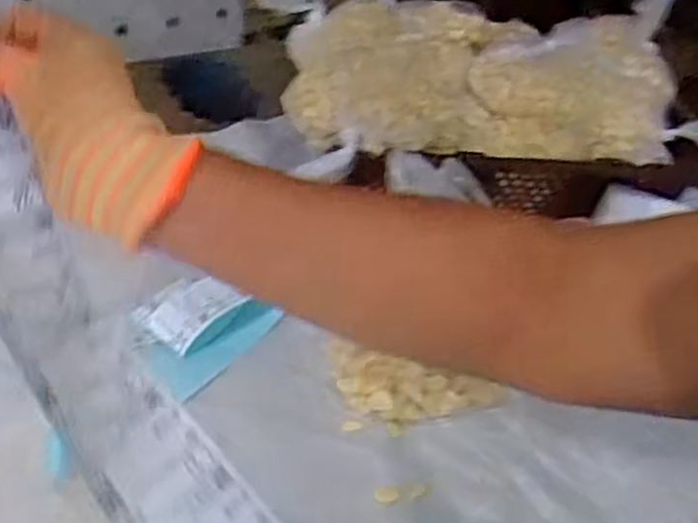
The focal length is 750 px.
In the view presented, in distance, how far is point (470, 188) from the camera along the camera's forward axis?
72.5cm

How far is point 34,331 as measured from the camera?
0.334 m

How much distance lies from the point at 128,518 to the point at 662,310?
24.2cm

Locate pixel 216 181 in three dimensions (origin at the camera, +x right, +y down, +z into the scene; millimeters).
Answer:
(-60, -36, 339)

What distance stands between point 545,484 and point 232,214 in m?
0.448

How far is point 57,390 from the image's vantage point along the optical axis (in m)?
0.328

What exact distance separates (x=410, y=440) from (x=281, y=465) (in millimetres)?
121

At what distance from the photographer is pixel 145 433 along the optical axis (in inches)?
13.82

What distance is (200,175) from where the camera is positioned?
33.9cm

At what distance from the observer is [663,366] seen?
31.6 cm

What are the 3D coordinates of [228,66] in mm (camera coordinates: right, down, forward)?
(-207, -334, 1294)

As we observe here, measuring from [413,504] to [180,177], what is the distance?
1.347 ft

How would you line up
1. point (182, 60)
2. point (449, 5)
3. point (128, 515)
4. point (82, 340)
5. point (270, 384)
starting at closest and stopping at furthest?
point (128, 515) < point (82, 340) < point (270, 384) < point (449, 5) < point (182, 60)

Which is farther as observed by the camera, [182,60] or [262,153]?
[182,60]

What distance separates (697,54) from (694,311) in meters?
2.270

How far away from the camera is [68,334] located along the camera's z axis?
35.1 cm

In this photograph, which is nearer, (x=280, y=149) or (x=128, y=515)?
(x=128, y=515)

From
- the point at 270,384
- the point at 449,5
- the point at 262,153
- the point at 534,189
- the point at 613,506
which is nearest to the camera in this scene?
the point at 613,506

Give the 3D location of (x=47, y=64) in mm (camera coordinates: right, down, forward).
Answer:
(-137, -89, 340)

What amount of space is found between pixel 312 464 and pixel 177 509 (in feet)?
1.136

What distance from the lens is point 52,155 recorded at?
1.110 ft

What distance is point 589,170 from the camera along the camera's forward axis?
87.7 centimetres

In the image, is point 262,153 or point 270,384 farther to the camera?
point 262,153
